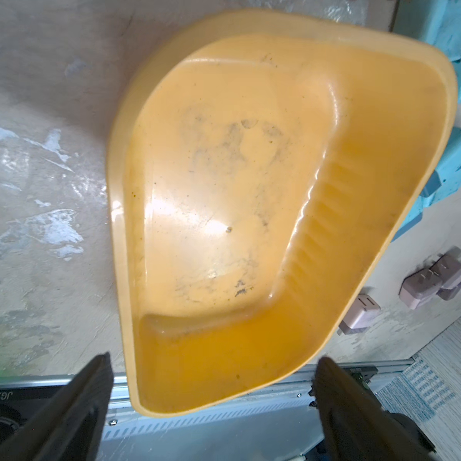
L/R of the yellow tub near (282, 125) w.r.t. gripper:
right
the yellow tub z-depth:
0.164 m
